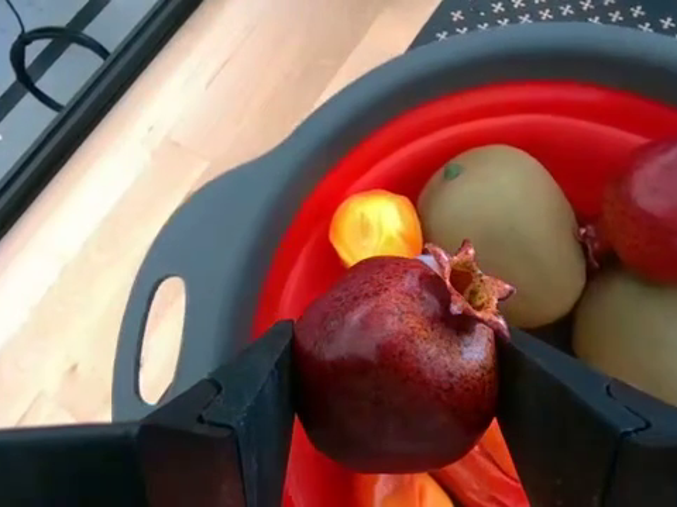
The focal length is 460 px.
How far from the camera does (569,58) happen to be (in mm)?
138

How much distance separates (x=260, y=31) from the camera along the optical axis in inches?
16.50

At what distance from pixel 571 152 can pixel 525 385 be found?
10.4 cm

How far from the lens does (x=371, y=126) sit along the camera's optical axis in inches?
5.57

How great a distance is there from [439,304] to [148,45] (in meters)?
0.424

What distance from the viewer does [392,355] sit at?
0.084 meters

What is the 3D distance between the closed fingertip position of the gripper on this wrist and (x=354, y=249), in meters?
0.037

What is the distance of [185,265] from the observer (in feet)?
0.402

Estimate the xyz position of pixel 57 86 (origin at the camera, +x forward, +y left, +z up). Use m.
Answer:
(1.476, 0.897, 0.533)

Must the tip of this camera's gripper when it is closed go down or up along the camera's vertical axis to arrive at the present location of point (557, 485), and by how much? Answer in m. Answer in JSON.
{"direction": "down", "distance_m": 0.019}

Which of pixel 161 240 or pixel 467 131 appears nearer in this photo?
pixel 161 240

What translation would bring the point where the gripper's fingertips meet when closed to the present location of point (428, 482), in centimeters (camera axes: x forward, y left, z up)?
(1.6, -1.2, -4.4)

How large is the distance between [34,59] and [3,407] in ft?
5.148

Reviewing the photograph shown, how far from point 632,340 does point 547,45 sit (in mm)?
94

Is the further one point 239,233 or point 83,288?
point 83,288

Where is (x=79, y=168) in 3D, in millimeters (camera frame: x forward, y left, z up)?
(390, 218, 72)

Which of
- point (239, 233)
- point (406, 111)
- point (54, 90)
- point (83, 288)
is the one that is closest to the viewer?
point (239, 233)

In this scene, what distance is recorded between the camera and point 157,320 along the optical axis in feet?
0.442

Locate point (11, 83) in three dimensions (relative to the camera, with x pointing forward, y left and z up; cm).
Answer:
(150.8, 106.2, 55.3)

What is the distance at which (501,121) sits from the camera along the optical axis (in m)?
0.154

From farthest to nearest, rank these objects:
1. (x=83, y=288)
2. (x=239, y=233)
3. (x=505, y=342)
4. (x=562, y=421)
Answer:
(x=83, y=288), (x=239, y=233), (x=505, y=342), (x=562, y=421)

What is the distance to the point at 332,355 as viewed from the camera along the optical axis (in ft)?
0.287

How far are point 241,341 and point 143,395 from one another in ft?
0.091

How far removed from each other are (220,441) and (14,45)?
1.563m

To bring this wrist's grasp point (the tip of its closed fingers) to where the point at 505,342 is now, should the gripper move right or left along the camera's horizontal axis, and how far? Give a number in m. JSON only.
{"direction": "right", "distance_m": 0.021}

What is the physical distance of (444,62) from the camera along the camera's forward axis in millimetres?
138

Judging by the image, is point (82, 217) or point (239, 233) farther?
point (82, 217)
